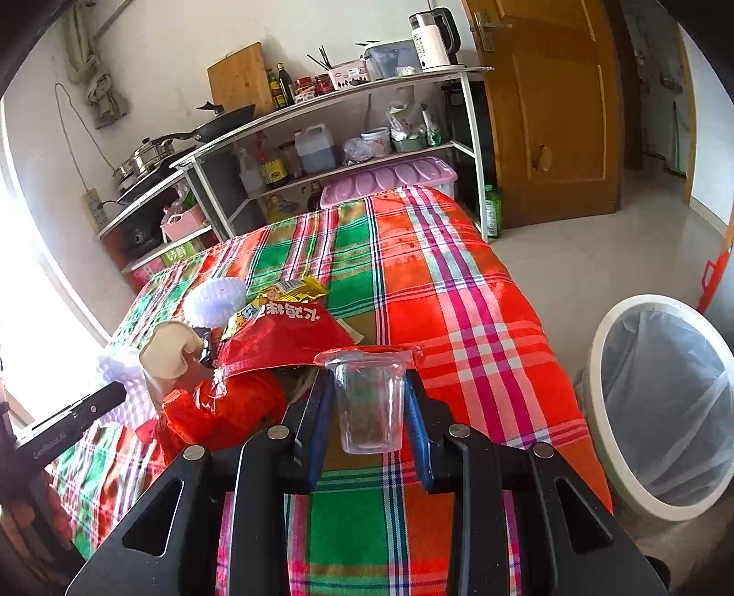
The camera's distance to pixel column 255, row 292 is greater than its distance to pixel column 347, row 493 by 176 mm.
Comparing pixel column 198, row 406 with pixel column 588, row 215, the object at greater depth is pixel column 588, row 215.
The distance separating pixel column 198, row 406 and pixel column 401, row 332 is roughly 144 mm.
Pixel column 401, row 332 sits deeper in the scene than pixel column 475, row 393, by 50 mm.
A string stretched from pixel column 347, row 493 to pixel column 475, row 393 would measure 93 mm.
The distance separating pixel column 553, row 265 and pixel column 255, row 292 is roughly 1067 mm.
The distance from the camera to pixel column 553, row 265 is 916 mm.
